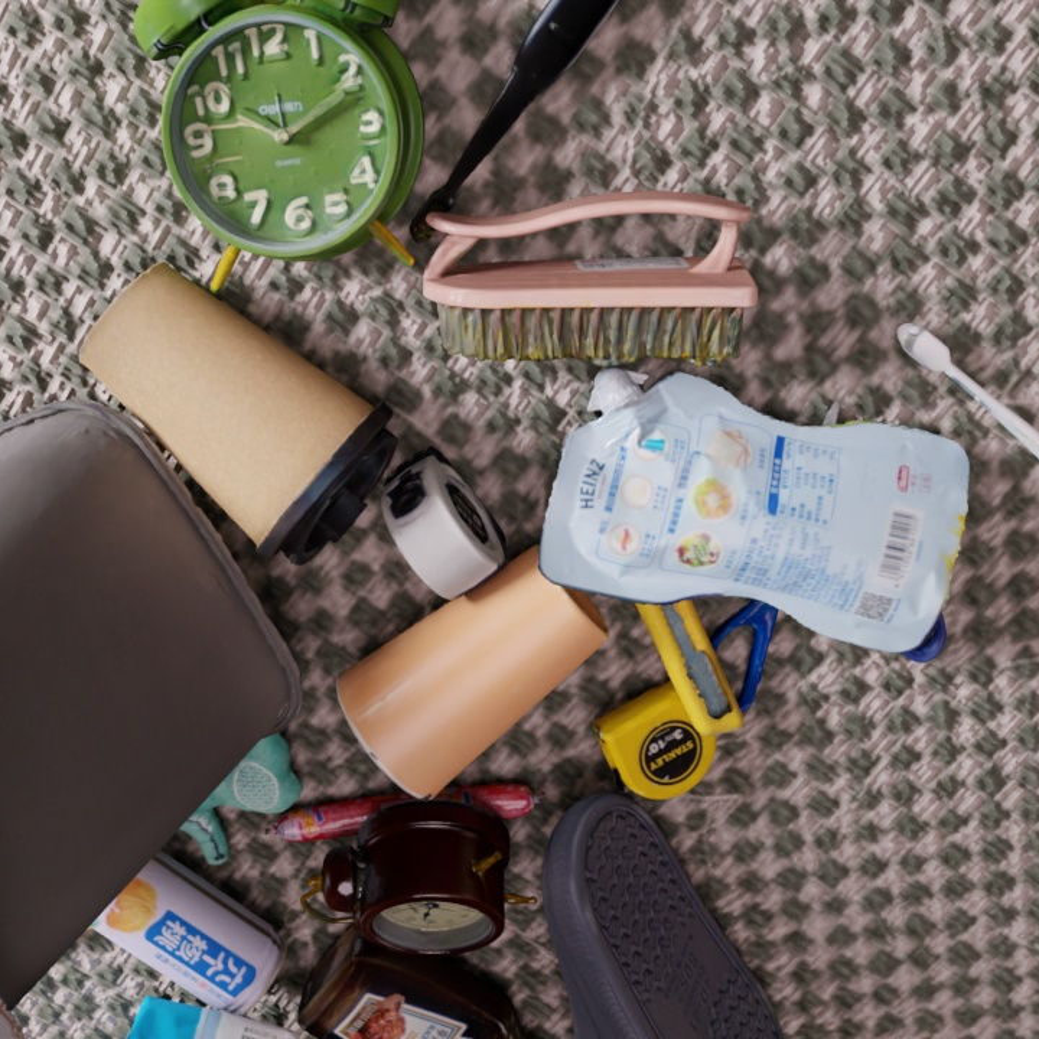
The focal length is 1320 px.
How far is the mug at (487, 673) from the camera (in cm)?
65.7
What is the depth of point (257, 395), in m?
0.56
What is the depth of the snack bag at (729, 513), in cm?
62.4
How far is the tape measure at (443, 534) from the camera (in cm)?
63.4
